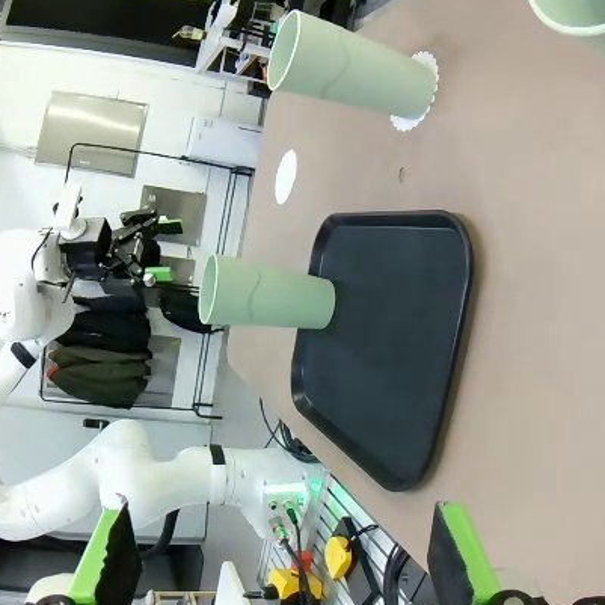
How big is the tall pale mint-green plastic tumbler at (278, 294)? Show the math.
Physical span ≈ 16.7 cm
Edge pixels: (201, 288), (334, 299)
Span in pixels = sqrt((334 - 201)^2 + (299 - 288)^2) = 133 px
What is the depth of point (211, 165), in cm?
408.2
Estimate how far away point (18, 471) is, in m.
4.157
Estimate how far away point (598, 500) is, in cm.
29.5
